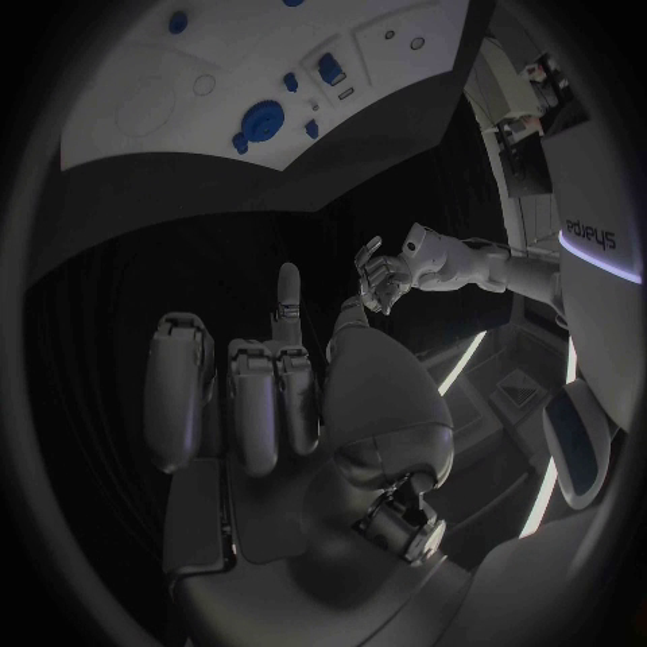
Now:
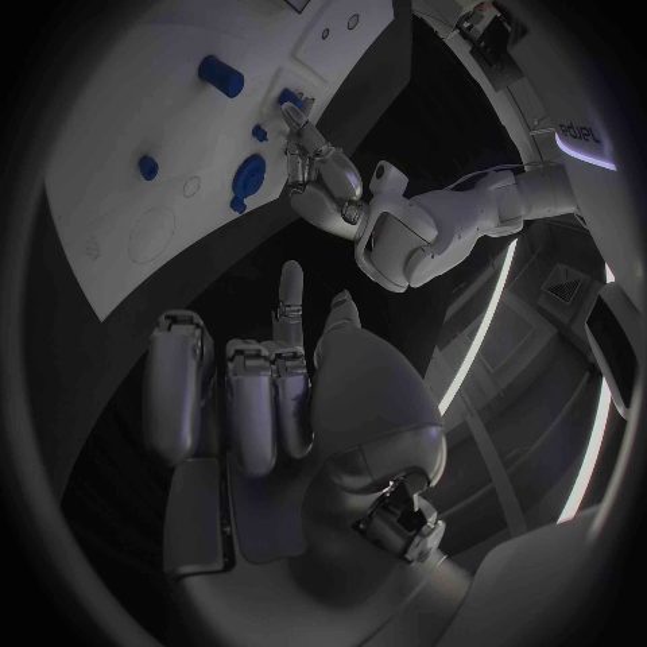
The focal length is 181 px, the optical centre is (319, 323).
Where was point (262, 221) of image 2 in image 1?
[257, 186]
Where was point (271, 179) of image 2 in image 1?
[282, 144]
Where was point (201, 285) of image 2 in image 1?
[173, 211]
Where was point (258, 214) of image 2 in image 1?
[254, 175]
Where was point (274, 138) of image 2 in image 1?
[302, 101]
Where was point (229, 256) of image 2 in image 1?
[212, 200]
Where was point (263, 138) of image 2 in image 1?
[292, 88]
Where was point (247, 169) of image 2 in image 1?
[264, 110]
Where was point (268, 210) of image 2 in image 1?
[267, 179]
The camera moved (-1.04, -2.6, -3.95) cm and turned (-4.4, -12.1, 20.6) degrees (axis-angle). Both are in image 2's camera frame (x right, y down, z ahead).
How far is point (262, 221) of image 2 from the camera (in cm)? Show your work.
Match in image 1: (257, 186)
Lens distortion: too large to triangulate
Estimated depth ≈ 42.1 cm
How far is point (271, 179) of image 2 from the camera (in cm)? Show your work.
Match in image 1: (282, 144)
Lens distortion: too large to triangulate
Estimated depth ≈ 30.7 cm
